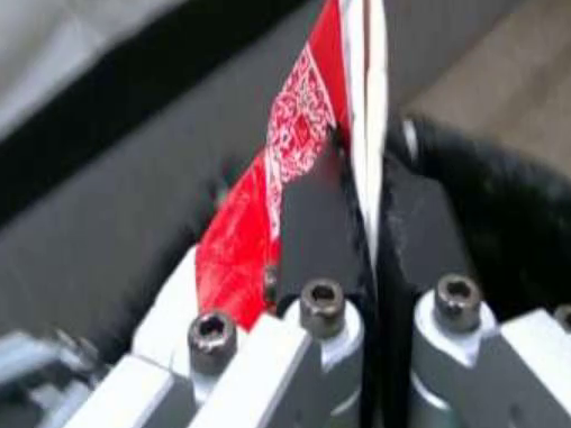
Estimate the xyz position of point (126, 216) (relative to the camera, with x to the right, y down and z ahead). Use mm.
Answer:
(-195, 1, 685)

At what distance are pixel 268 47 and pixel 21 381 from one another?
1.814 ft

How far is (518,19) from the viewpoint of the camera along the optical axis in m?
0.94

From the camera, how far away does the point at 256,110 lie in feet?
2.41

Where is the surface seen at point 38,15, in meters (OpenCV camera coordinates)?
(-0.229, -0.139, 0.509)

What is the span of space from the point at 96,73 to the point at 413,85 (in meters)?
0.49

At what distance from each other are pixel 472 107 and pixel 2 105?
0.64 m

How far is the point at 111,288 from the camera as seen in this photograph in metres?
0.71

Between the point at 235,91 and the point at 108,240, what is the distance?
0.692 ft

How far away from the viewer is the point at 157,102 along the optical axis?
2.179 feet

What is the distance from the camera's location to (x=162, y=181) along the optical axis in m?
0.70

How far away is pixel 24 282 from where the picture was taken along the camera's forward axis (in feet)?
2.11

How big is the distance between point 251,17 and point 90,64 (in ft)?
0.69

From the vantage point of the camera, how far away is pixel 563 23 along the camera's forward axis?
2.984 ft

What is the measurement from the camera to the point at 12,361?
8.66 inches

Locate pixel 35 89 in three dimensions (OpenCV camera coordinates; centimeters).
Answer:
(-24.3, -9.2, 53.6)

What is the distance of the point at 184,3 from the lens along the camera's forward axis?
2.099ft
